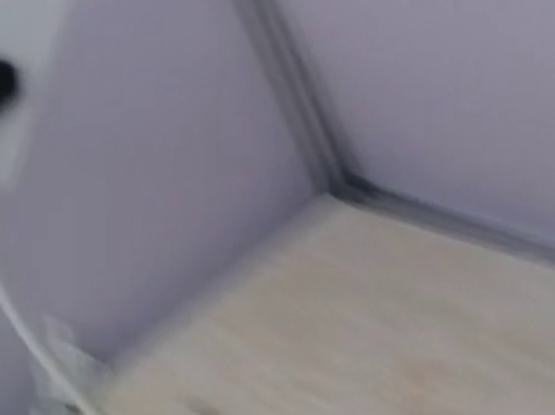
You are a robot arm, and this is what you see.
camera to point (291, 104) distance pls 102.8 cm.
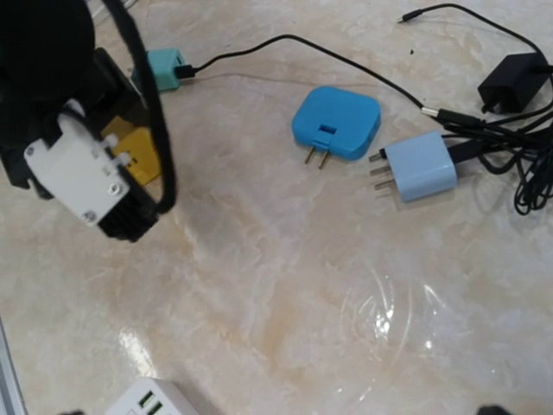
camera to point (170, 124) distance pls 41.4 cm.
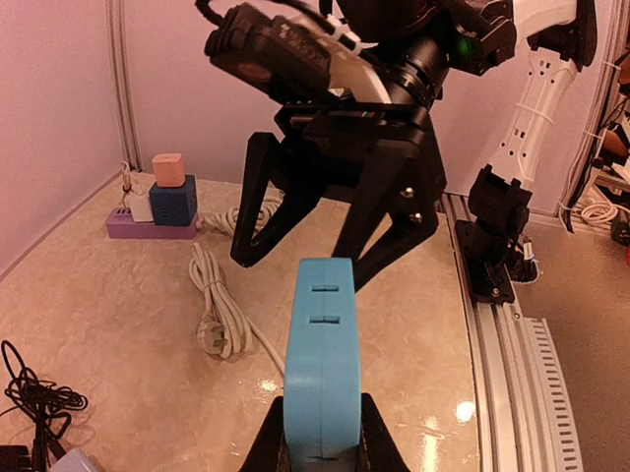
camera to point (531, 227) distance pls 60.7 cm.
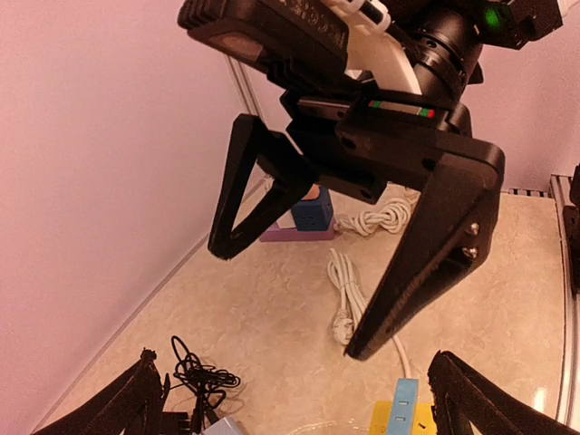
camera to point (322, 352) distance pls 40.9 cm.
